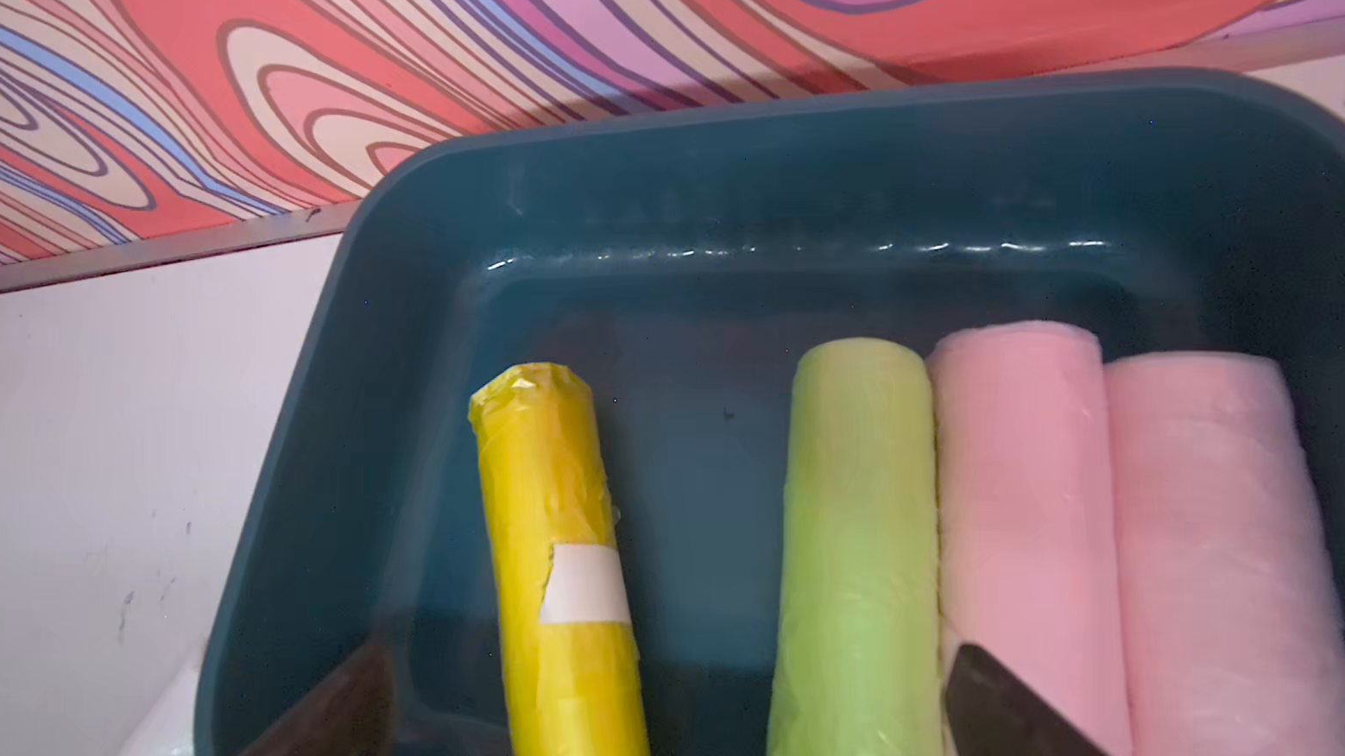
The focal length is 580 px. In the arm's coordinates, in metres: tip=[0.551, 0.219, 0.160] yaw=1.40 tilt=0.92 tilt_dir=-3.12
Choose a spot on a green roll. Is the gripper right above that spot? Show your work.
Green roll: pixel (854, 749)
Where the gripper would land: (762, 657)
Error right in the image ≈ 0.030 m
Error up in the image ≈ -0.020 m
Image right, in the arm's axes = (cos(yaw), sin(yaw)) = (cos(1.40), sin(1.40)) = (0.170, 0.985)
Image up, in the arm's axes = (-sin(yaw), cos(yaw)) = (-0.985, 0.170)
Move = error right × image right + error up × image up = 0.030 × (0.170, 0.985) + (-0.020) × (-0.985, 0.170) = (0.025, 0.026) m
Target = tip + move = (0.551, 0.219) + (0.025, 0.026) = (0.576, 0.245) m
Length of the move = √(0.025² + 0.026²) = 0.036 m
Lined up (within 0.02 m)? 0.036 ≥ 0.02, so no
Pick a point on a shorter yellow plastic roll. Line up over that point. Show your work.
Shorter yellow plastic roll: pixel (571, 656)
Where the gripper would land: (762, 657)
Error right in the image ≈ -0.060 m
Error up in the image ≈ 0.000 m
Image right, in the arm's axes = (cos(yaw), sin(yaw)) = (cos(1.40), sin(1.40)) = (0.170, 0.985)
Image up, in the arm's axes = (-sin(yaw), cos(yaw)) = (-0.985, 0.170)
Move = error right × image right + error up × image up = -0.060 × (0.170, 0.985) + 0.000 × (-0.985, 0.170) = (-0.010, -0.059) m
Target = tip + move = (0.551, 0.219) + (-0.010, -0.059) = (0.541, 0.160) m
Length of the move = √((-0.010)² + (-0.059)²) = 0.060 m
Lined up already (within 0.02 m)? 0.060 ≥ 0.02, so no
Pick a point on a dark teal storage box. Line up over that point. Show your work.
Dark teal storage box: pixel (1171, 210)
Where the gripper would land: (762, 657)
Error right in the image ≈ 0.157 m
Error up in the image ≈ 0.137 m
Image right, in the arm's axes = (cos(yaw), sin(yaw)) = (cos(1.40), sin(1.40)) = (0.170, 0.985)
Image up, in the arm's axes = (-sin(yaw), cos(yaw)) = (-0.985, 0.170)
Move = error right × image right + error up × image up = 0.157 × (0.170, 0.985) + 0.137 × (-0.985, 0.170) = (-0.108, 0.178) m
Target = tip + move = (0.551, 0.219) + (-0.108, 0.178) = (0.443, 0.397) m
Length of the move = √((-0.108)² + 0.178²) = 0.208 m
Lined up already (within 0.02 m)? 0.208 ≥ 0.02, so no
